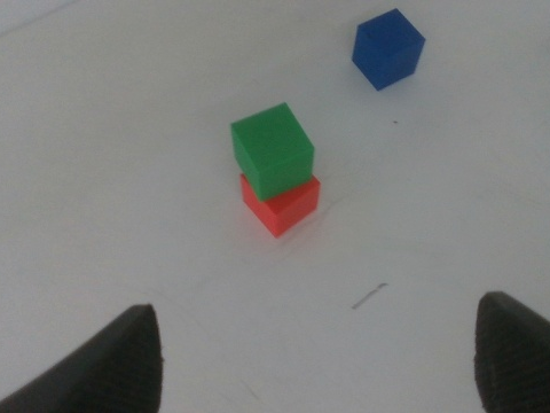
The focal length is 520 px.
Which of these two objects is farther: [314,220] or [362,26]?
[362,26]

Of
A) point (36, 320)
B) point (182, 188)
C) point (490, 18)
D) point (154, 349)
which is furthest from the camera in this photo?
point (490, 18)

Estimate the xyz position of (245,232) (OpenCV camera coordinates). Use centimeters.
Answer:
(-2.7, 2.4, 48.9)

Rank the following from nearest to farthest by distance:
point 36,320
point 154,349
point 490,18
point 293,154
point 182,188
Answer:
point 154,349
point 293,154
point 36,320
point 182,188
point 490,18

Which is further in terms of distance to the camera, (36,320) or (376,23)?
(376,23)

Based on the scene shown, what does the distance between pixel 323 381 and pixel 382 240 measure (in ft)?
0.453

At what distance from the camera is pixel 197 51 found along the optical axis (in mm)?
603

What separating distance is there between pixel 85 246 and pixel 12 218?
0.079m

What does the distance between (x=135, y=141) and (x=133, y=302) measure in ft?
0.564

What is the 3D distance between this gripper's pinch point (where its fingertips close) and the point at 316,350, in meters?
0.331

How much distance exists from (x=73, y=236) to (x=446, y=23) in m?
0.468

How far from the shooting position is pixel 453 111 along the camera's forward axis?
0.541 meters

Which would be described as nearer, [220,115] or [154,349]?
[154,349]

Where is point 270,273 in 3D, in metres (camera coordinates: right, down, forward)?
(-0.004, 0.061, 0.469)

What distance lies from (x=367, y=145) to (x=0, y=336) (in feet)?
1.233

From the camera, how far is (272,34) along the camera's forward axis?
60.9 cm

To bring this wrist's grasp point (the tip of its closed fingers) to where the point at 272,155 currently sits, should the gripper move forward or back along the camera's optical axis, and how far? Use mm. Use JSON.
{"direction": "forward", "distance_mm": 277}

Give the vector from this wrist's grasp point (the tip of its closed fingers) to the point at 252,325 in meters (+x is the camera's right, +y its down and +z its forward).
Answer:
(-0.031, 0.073, 0.330)

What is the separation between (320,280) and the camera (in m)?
0.463

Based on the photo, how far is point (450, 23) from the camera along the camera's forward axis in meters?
0.600

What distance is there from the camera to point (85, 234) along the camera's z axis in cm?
49.7

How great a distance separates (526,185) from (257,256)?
0.891ft

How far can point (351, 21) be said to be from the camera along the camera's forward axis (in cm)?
61.2

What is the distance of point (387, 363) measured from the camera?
42.6cm

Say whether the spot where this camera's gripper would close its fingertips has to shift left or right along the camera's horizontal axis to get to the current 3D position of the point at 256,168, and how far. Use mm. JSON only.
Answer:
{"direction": "left", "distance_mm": 26}

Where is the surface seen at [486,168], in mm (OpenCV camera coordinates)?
(211, -38, 507)

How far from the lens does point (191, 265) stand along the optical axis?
18.76 inches
